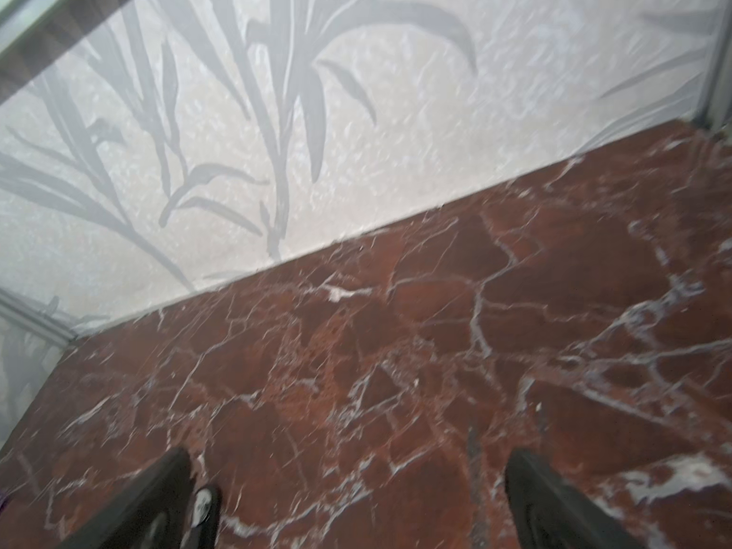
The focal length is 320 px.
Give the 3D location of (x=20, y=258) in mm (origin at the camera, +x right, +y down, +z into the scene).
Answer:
(-660, -29, 564)

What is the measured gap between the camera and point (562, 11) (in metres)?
0.349

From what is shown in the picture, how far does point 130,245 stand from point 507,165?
63.1 cm

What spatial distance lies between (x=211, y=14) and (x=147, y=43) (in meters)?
0.085

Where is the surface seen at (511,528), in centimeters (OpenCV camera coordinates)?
(10.0, 16.5, 22.6)

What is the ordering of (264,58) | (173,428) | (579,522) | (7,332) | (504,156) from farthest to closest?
(7,332) > (504,156) > (173,428) > (264,58) > (579,522)

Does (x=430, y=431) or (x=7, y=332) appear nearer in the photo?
(x=430, y=431)

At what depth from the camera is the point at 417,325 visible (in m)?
0.357

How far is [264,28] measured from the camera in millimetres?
347

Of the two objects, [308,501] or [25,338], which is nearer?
[308,501]

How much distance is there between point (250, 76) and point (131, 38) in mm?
133

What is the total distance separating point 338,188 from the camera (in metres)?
0.481

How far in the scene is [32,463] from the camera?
1.535 feet

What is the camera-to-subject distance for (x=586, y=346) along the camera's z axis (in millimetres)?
280

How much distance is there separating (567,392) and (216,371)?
0.409 m

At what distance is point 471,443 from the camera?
10.52 inches

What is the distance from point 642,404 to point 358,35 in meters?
0.409

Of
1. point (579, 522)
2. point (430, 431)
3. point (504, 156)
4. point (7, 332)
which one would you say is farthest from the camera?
point (7, 332)

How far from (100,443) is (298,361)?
1.094 ft

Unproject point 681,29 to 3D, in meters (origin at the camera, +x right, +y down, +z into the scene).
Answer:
(0.327, -0.240, 0.361)

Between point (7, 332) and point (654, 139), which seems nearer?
point (654, 139)

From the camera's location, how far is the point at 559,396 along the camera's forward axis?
265 mm

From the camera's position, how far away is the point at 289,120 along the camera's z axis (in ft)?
1.359
